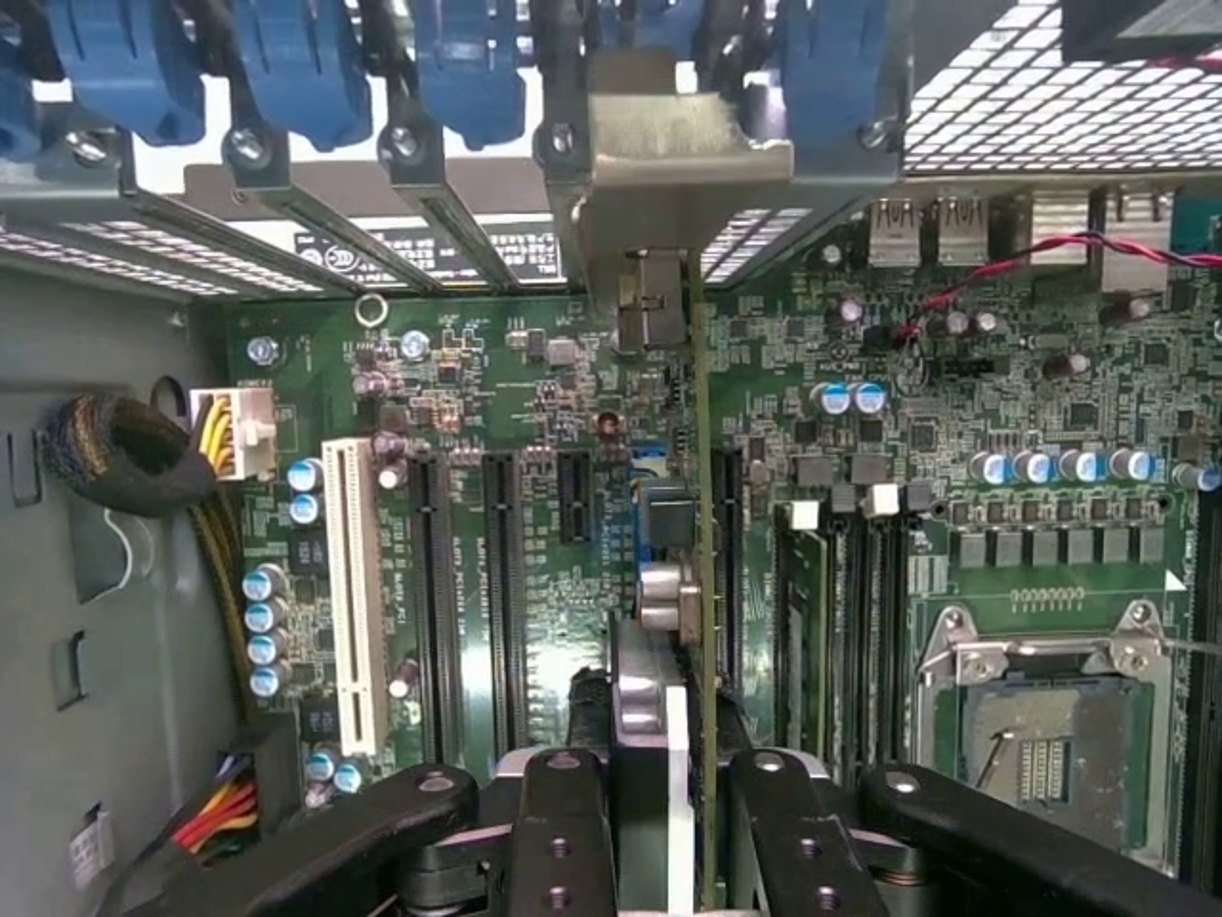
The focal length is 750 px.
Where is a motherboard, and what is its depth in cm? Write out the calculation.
Location: (951, 526)
Edge pixels: (266, 480), (1193, 568)
Size in pixels = √((1193 − 266)² + (568 − 480)²) = 931 px
True size ≈ 26.7 cm
Depth = focal length × true size ÷ size in pixels = 750 × 26.7 ÷ 931 = 21.5 cm
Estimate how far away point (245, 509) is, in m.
0.209
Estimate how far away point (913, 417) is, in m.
0.211
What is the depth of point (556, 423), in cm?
20.9
